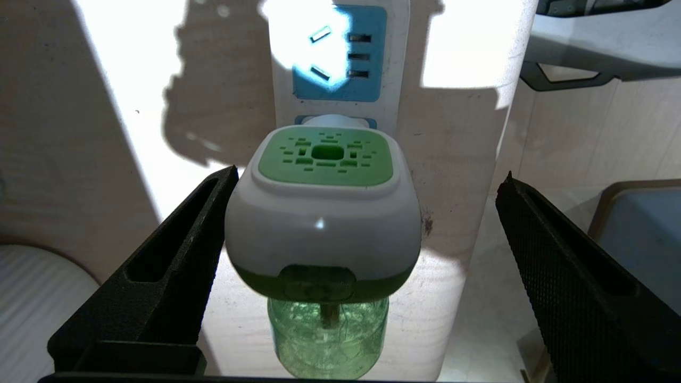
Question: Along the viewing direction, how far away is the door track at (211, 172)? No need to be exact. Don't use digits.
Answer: not in view

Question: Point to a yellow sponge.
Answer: not found

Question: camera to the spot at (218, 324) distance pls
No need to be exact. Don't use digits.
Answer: eleven inches

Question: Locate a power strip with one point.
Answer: (393, 64)

